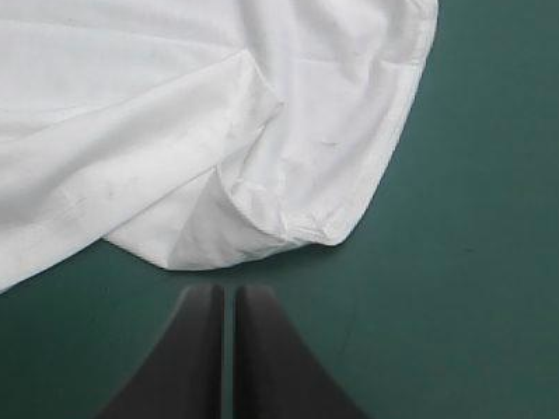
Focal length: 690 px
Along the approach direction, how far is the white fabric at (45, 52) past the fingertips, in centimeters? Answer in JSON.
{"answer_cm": 27.5}
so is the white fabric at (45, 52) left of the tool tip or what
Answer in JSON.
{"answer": true}
